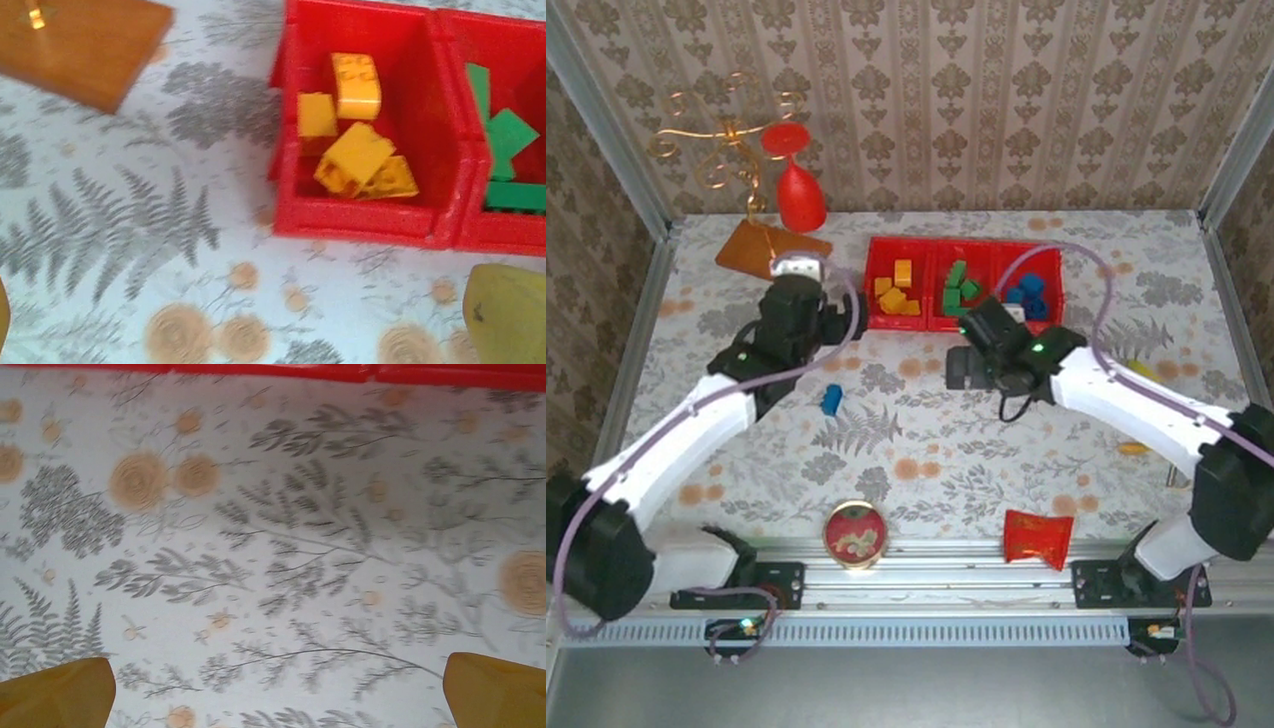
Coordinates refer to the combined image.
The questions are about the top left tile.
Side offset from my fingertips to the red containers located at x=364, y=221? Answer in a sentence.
Centering the tool tip on the red containers located at x=364, y=221 calls for a sideways translation of 9 cm right.
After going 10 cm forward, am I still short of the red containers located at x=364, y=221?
yep
